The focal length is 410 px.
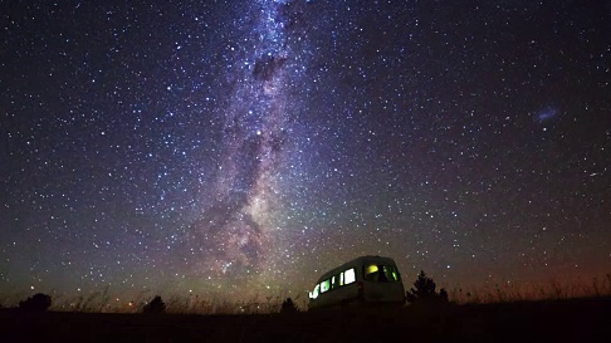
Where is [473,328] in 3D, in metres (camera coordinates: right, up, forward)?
(3.08, -2.91, 7.65)

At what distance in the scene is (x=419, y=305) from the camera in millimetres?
12328

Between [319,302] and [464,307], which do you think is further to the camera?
[319,302]

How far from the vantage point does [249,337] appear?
283 inches

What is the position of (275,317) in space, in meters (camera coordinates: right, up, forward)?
(-0.77, -3.80, 10.61)

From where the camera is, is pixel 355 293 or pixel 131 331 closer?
pixel 131 331

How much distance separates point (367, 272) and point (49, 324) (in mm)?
11718

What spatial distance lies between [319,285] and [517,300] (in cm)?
943

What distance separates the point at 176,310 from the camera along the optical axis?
1269 cm

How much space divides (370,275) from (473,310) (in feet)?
21.7

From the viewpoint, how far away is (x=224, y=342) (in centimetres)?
675

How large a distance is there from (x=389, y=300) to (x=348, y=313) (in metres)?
6.52

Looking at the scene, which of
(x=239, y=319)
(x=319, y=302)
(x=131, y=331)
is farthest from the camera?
(x=319, y=302)

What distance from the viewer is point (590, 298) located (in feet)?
40.8

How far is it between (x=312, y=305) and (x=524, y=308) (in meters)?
12.0

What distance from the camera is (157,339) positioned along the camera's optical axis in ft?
22.6

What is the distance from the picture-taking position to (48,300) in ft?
53.4

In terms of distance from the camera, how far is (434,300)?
15513mm

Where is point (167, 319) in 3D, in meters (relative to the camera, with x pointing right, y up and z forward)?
(-3.23, -3.51, 9.55)

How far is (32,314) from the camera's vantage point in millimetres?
9041

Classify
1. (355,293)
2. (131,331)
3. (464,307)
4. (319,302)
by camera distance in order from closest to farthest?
(131,331)
(464,307)
(355,293)
(319,302)

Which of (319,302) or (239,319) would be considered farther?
(319,302)

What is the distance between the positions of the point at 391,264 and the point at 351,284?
73.3 inches
